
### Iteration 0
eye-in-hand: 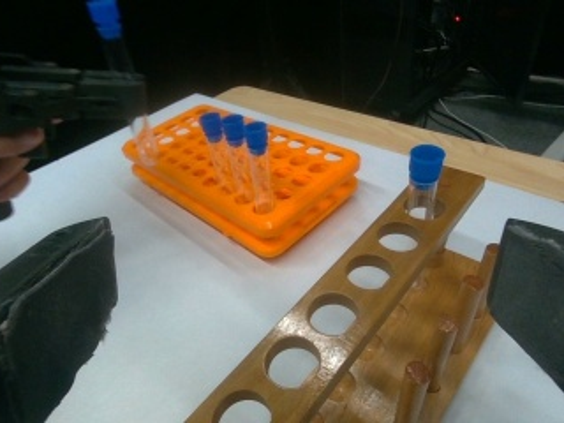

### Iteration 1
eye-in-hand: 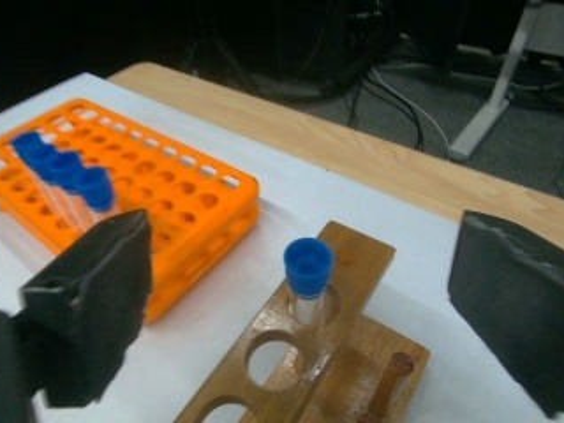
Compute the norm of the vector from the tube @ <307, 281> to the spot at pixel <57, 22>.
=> 123.3 cm
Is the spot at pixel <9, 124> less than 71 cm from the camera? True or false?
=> true
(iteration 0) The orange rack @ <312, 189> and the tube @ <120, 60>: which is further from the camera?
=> the orange rack
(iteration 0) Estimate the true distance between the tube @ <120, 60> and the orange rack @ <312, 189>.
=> 16.7 cm
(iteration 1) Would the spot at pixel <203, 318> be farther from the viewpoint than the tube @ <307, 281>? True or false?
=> true
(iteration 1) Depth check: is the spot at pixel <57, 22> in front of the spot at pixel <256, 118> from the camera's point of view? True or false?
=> false
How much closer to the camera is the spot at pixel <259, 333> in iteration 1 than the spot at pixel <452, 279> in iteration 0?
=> 11.4 cm
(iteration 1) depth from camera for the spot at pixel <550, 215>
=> 33.3 cm
